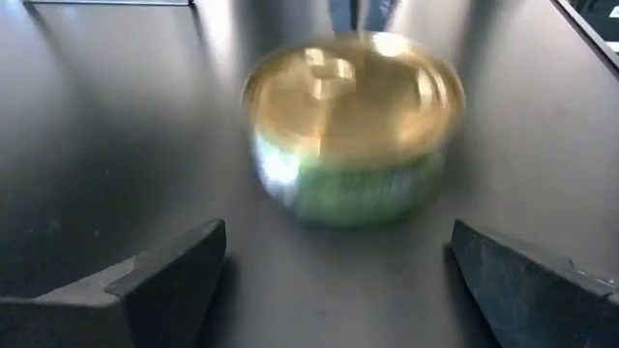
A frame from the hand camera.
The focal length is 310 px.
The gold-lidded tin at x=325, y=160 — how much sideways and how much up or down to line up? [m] Left by 0.006 m, up by 0.026 m
